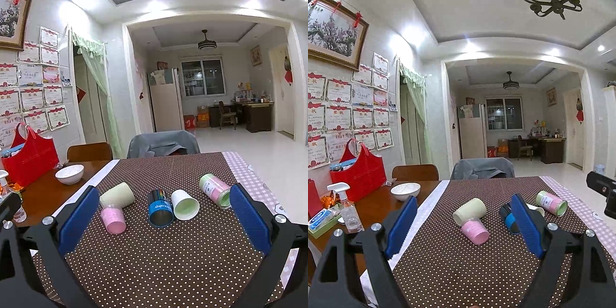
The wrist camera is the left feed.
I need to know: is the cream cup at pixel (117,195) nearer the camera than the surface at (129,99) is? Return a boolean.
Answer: True
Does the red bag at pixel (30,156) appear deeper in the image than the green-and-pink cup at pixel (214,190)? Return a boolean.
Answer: True
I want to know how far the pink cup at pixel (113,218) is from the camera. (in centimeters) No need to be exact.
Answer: 40 cm
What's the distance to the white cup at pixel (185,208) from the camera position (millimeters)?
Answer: 435 mm
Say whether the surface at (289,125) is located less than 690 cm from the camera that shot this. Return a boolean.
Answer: True
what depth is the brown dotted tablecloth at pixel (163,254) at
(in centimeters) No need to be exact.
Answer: 33 cm
